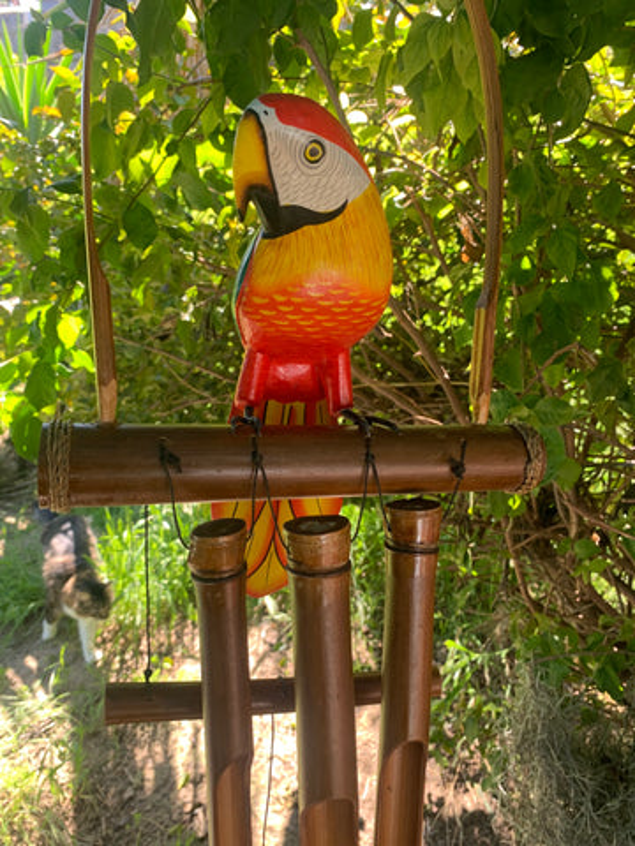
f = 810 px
viewer distance to the wooden parrot carving near [300, 288]: 41 centimetres
camera-to-hanging black string near [147, 586] distance: 40 centimetres
the wooden parrot carving near [300, 288] to the bamboo tube near [283, 464] dist: 9 centimetres
distance camera to the bamboo tube near [283, 464]: 40 centimetres
depth to the twine wrapping near [59, 464]: 39 centimetres
the point at [313, 6] camera depth: 42 centimetres
